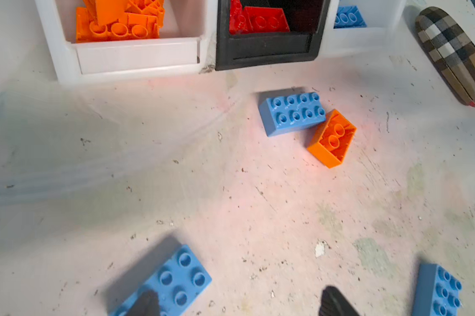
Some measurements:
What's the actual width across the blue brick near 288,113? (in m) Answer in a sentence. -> In reality, the blue brick near 288,113 is 0.034 metres wide.
